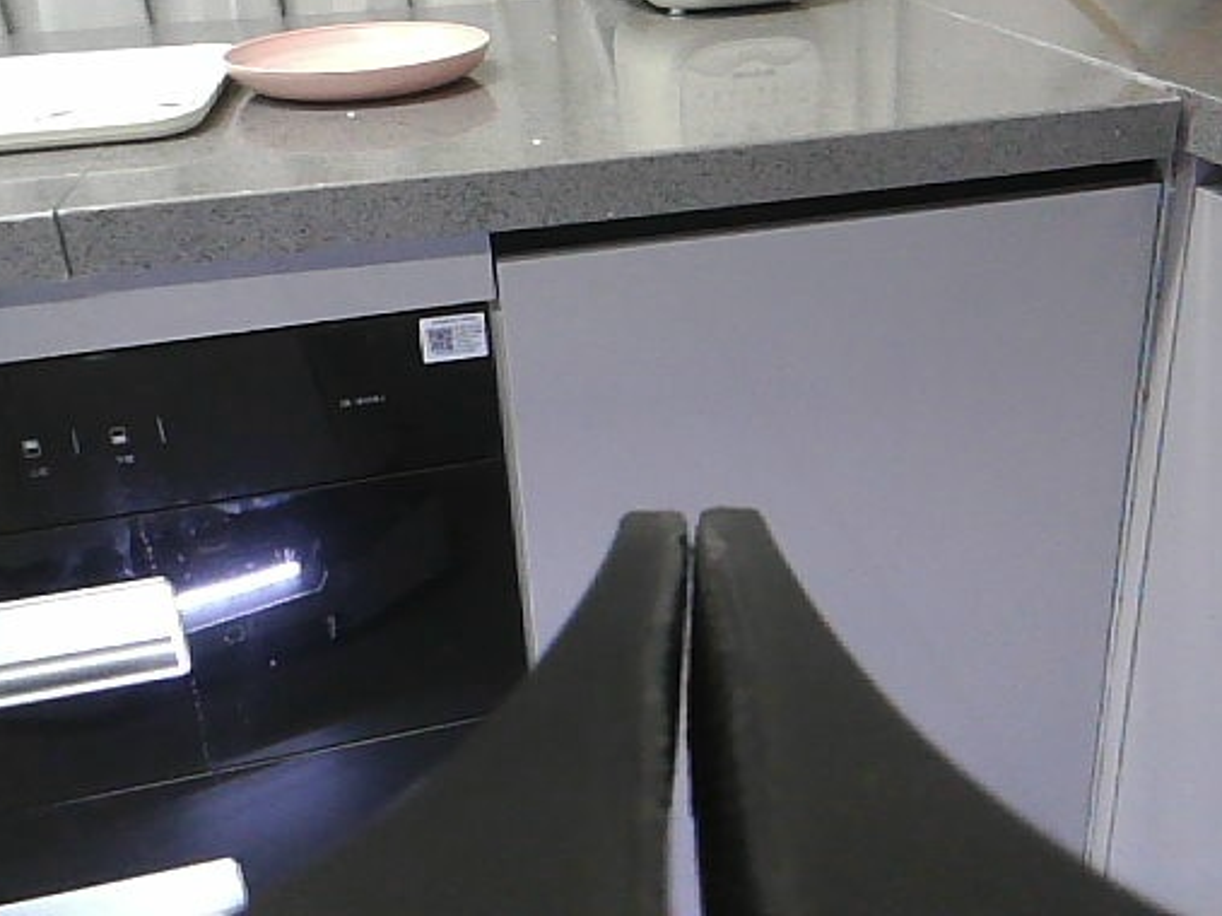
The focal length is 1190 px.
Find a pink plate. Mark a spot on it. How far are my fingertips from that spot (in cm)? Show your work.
Where the fingertips would meet: at (696, 598), depth ≈ 12.0 cm
Pink plate: at (369, 71), depth ≈ 82.6 cm
Ahead = object depth - fingertip depth = 82.6 - 12.0 = 70.6 cm
Right of the fingertips ≈ -22.5 cm
Down from the fingertips ≈ -18.9 cm
Total distance = √(ahead² + right² + down²) = √(70.6² + (-22.5)² + (-18.9)²) = 76.5 cm
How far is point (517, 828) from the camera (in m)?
0.066
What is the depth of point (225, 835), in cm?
87.9
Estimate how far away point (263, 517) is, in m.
0.790
